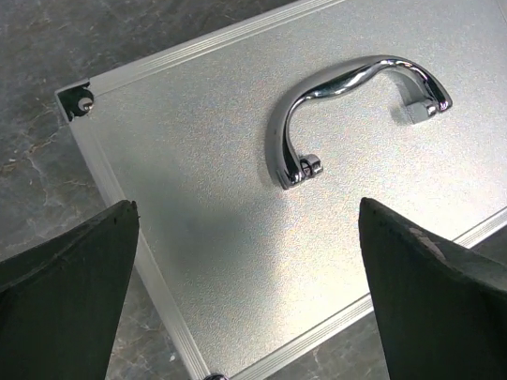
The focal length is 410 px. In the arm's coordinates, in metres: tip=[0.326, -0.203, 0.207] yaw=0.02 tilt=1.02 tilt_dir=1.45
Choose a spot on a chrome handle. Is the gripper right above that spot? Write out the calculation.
Chrome handle: at (296, 168)
Going straight down, the gripper lands at: (229, 206)
Error right in the image ≈ 0.030 m
Error up in the image ≈ 0.017 m
Image right, in the arm's axes = (cos(yaw), sin(yaw)) = (cos(0.02), sin(0.02)) = (1.000, 0.020)
Image up, in the arm's axes = (-sin(yaw), cos(yaw)) = (-0.020, 1.000)
Move = error right × image right + error up × image up = 0.030 × (1.000, 0.020) + 0.017 × (-0.020, 1.000) = (0.030, 0.018) m
New position = tip + move = (0.326, -0.203) + (0.030, 0.018) = (0.356, -0.185) m
Length of the move = √(0.030² + 0.018²) = 0.035 m
Lined up (within 0.02 m)? 0.035 ≥ 0.02, so no
